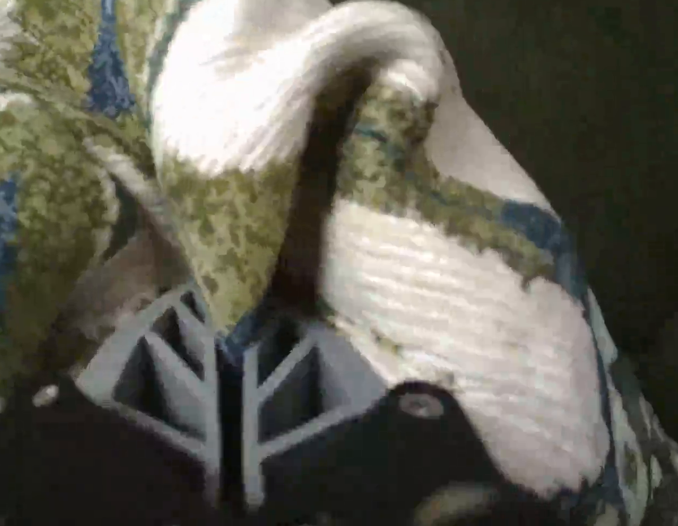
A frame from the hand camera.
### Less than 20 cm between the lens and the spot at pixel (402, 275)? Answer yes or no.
yes

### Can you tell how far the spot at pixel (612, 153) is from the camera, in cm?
39.4 cm

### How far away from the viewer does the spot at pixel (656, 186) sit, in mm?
389 mm

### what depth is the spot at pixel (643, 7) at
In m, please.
0.373 m

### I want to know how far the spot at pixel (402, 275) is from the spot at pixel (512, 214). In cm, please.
2.6 cm

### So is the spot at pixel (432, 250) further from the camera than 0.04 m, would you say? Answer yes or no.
yes

